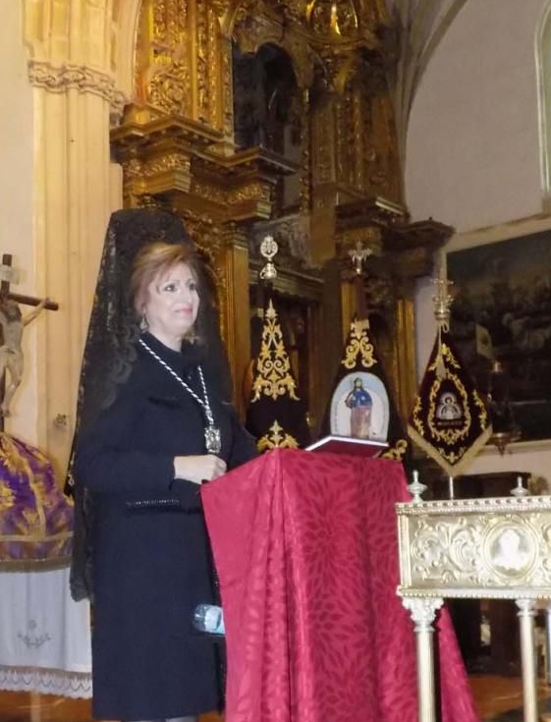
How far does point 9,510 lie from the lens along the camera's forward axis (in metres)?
6.09

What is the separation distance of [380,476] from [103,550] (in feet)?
2.31

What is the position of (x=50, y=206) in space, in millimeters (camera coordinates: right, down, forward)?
(-1954, -1322, 9366)

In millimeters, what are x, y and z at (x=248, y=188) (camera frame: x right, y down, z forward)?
(-298, -1910, 12110)

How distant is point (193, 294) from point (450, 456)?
5.51 meters

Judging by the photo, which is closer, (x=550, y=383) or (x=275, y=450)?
(x=275, y=450)

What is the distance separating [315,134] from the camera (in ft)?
48.7

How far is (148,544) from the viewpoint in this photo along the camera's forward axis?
2478 millimetres

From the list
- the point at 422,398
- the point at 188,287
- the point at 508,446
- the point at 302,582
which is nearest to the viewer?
the point at 302,582

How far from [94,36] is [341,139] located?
5.55m

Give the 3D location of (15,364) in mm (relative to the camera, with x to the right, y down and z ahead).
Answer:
(-2073, 41, 8454)

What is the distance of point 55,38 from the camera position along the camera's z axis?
31.7 ft

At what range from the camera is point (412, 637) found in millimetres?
2324

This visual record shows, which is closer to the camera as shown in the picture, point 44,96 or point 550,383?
point 44,96

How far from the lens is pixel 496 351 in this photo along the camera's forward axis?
45.5ft

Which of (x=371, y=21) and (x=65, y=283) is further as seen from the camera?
(x=371, y=21)

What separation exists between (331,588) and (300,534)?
16 cm

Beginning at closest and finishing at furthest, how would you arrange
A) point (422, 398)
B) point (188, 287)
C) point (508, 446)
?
point (188, 287) → point (422, 398) → point (508, 446)

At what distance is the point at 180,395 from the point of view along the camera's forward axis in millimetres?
2630

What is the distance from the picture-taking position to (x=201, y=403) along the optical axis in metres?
2.65

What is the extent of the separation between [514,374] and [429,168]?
3449 millimetres

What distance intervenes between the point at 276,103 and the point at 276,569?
42.7ft

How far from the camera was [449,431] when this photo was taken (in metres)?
7.92
